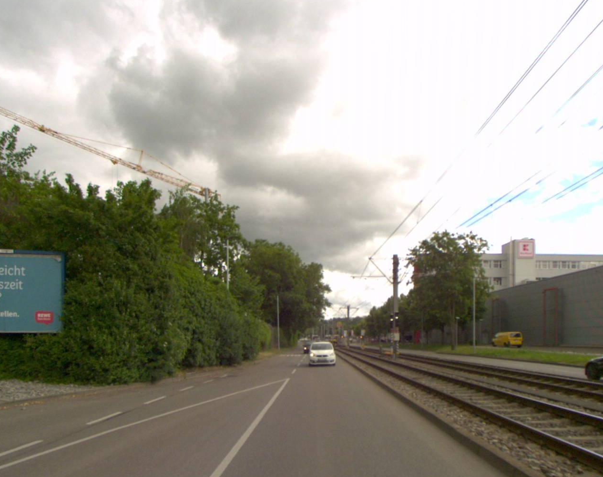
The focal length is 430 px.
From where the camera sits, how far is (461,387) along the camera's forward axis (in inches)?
493

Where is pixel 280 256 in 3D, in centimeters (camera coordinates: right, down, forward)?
(-336, 311, 6919)

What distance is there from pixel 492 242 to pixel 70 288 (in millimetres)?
48114

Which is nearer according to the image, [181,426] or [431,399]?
[181,426]

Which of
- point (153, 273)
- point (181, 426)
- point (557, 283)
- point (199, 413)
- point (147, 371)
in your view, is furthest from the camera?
point (557, 283)

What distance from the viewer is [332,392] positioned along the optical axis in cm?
1246

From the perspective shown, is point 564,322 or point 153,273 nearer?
point 153,273

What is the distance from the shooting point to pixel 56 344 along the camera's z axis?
14061 millimetres

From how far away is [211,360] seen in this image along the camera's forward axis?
2171 centimetres

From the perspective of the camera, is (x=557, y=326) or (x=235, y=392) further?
(x=557, y=326)

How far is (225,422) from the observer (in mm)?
8611

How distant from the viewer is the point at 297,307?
65.6 m

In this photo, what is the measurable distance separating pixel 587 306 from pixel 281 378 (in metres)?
45.9

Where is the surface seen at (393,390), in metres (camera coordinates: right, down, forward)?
(2.57, 4.21, 11.52)

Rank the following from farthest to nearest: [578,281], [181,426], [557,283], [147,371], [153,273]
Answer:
[557,283] → [578,281] → [153,273] → [147,371] → [181,426]

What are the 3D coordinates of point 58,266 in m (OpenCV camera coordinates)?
(-8.29, 1.03, 15.20)

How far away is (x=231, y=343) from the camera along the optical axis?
75.6 feet

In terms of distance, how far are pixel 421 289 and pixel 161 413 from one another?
155 feet

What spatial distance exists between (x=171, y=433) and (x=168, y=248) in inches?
605

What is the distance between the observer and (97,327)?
47.3 ft

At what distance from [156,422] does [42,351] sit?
7.35 metres

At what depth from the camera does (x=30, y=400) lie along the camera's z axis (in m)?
11.3

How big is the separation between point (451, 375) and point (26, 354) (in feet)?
49.0
